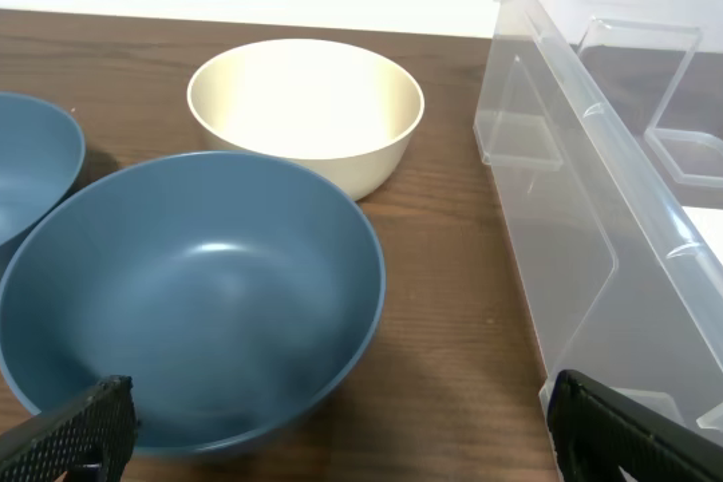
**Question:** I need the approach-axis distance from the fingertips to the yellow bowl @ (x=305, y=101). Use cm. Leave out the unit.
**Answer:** 33.5

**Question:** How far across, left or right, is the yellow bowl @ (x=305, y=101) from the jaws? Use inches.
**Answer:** 0.9 left

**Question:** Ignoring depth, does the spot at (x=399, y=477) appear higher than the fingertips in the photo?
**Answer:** no

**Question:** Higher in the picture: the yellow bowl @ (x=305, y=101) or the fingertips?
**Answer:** the yellow bowl @ (x=305, y=101)

